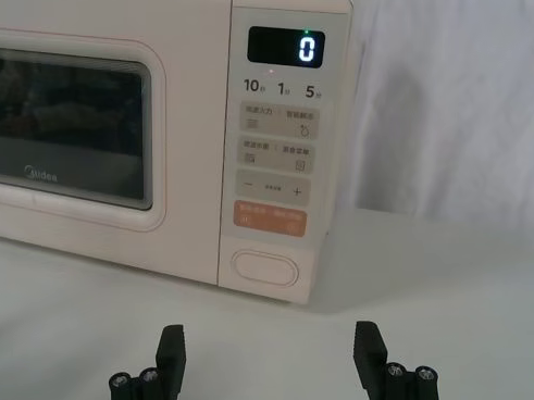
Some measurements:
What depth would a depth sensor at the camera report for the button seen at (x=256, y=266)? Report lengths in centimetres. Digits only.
35.9
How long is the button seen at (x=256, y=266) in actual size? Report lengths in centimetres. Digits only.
5.6
